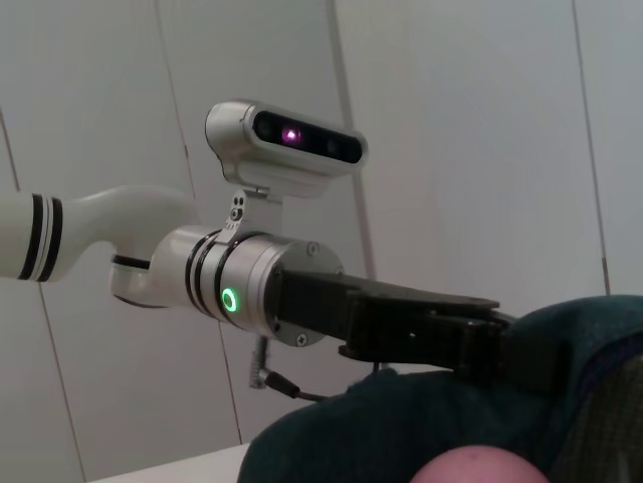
The point at (305, 81) has a depth from the camera of 133 centimetres.
The point at (122, 414) has a depth from the camera of 137 centimetres.
The point at (245, 34) has a depth from the camera of 131 centimetres.
The point at (437, 180) has a depth from the camera of 94 centimetres.
The point at (221, 221) has a depth from the camera of 134 centimetres.
